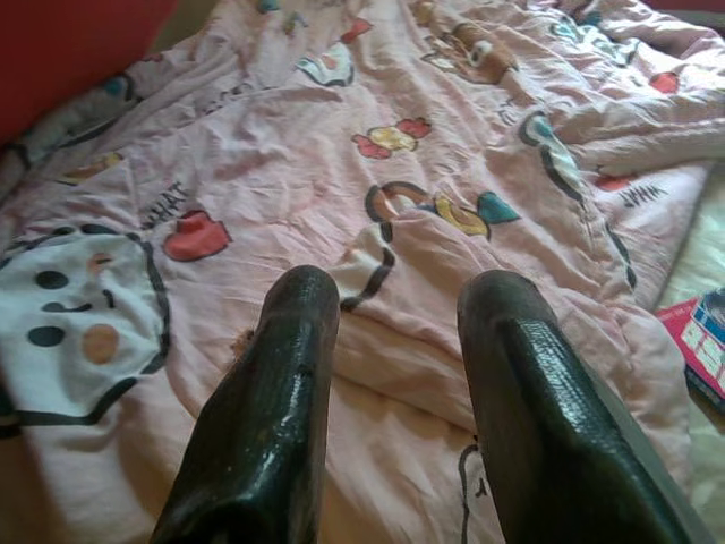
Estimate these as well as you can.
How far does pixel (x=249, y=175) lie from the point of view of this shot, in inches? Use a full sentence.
Measured from the camera, pixel (x=249, y=175) is 20.7 in away.
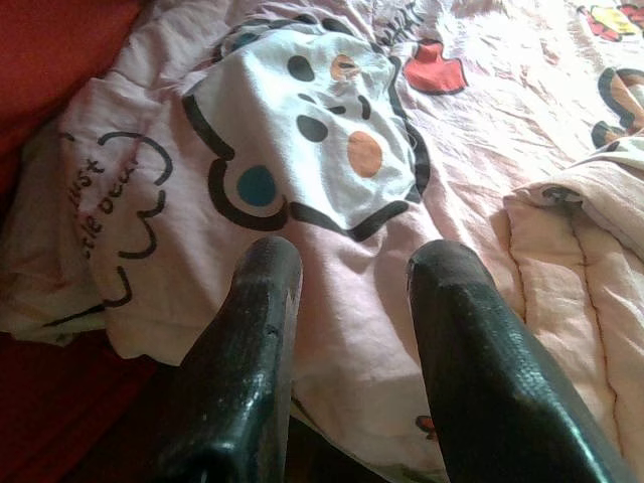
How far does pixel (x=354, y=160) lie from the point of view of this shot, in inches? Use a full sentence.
Measured from the camera, pixel (x=354, y=160) is 10.4 in away.
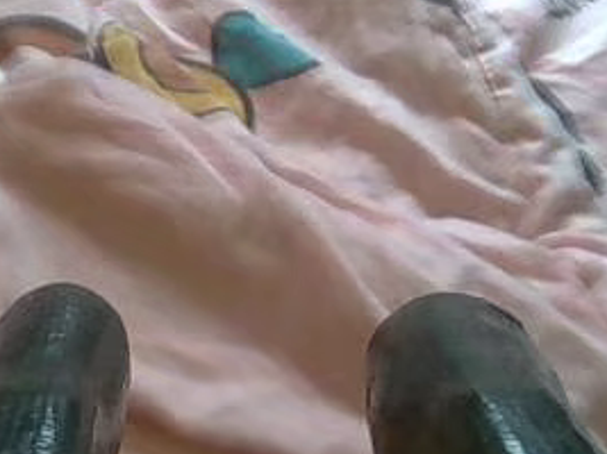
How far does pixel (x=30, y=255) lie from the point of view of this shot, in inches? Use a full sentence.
Measured from the camera, pixel (x=30, y=255) is 9.7 in away.
